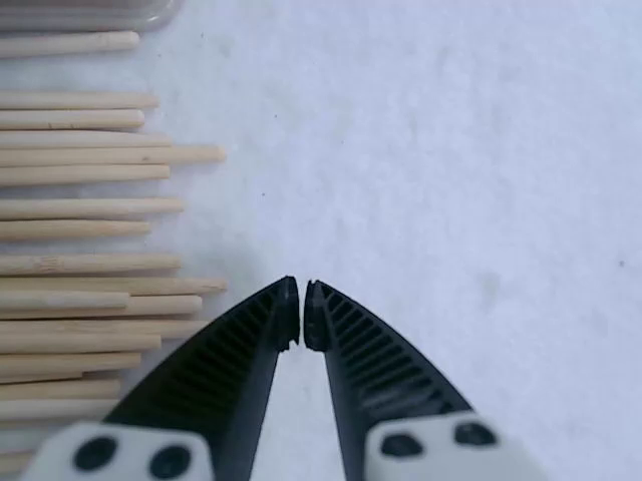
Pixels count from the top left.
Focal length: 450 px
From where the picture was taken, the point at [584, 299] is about 18 centimeters away.
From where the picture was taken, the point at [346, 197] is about 17 centimeters away.
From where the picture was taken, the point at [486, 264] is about 17 centimeters away.
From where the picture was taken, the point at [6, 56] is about 15 centimeters away.
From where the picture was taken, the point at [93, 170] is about 14 centimeters away.
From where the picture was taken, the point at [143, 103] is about 15 centimeters away.
